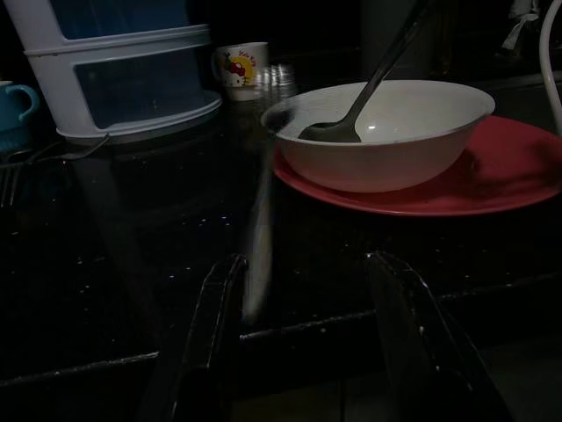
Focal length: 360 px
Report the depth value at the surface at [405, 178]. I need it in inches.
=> 8.6 inches, roughly.
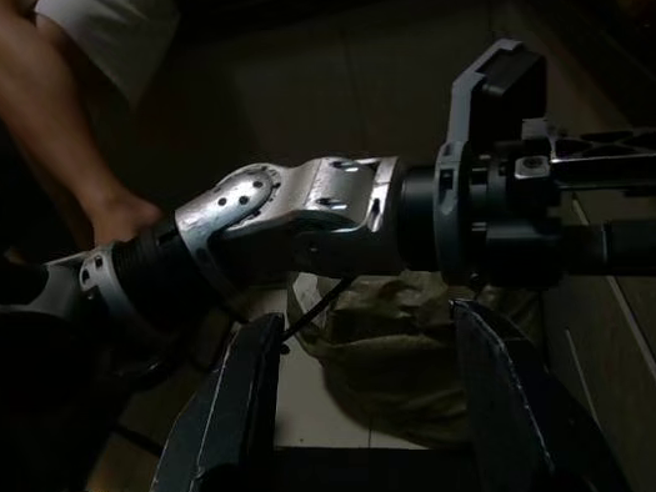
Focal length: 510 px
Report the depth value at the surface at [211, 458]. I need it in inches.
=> 2.7 inches, roughly.
